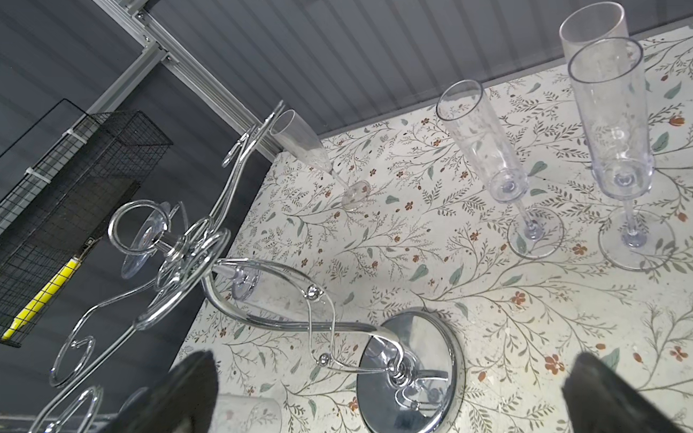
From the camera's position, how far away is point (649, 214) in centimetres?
37.0

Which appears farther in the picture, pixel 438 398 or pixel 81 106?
pixel 81 106

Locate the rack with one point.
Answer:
(290, 322)

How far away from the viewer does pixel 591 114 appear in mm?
246

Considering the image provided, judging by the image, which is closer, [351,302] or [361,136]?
[351,302]

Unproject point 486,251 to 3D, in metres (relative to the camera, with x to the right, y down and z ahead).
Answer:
(0.194, 0.044, 0.485)

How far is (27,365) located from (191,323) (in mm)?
270

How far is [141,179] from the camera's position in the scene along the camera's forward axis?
70.6 centimetres

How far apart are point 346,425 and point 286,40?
0.68 metres

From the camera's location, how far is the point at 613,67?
23.1cm

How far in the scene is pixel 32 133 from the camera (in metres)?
0.72

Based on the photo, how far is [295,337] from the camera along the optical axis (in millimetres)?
641

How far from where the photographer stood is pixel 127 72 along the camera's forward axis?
817 mm

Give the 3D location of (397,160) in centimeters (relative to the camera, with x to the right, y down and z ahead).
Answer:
(10.2, -10.7, 70.7)

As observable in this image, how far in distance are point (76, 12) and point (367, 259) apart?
763mm

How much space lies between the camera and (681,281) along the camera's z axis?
0.33m

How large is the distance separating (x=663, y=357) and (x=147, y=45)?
1.05 metres

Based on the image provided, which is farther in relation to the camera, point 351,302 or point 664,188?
point 351,302
